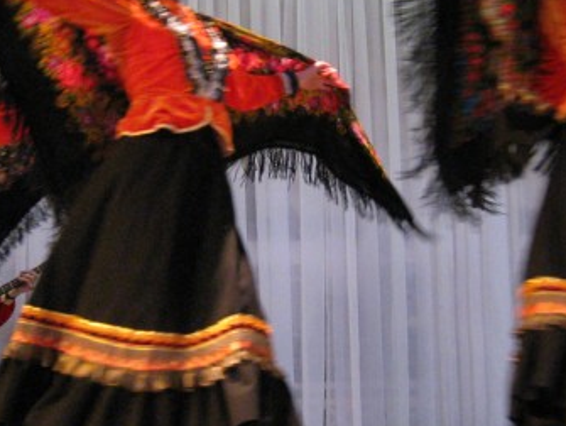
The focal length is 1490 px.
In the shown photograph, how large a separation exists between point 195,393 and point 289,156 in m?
1.16

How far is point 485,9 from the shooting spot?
3.42 meters

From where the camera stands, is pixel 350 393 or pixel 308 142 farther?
pixel 350 393

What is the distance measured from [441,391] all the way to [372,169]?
222 centimetres

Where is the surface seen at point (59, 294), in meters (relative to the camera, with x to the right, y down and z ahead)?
(-0.53, 0.19, 3.50)

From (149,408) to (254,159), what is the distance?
1.21 meters

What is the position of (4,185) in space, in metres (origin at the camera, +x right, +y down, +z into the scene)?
(-0.97, -0.10, 5.15)

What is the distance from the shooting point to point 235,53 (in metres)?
4.01

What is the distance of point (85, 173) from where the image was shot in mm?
4047

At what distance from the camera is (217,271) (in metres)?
3.48

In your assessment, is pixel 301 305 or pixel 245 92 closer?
pixel 245 92

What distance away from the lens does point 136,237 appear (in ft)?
11.4

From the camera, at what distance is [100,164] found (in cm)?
387

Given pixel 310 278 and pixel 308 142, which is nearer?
pixel 308 142

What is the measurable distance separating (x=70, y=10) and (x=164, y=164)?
22.1 inches

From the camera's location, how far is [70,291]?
3502mm

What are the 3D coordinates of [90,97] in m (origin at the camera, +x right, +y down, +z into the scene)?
(-0.52, -0.31, 3.99)

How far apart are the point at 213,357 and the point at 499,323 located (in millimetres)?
3243

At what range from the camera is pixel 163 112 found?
11.8 ft

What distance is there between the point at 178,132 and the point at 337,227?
2840mm

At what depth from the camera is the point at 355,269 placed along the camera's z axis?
6.32m
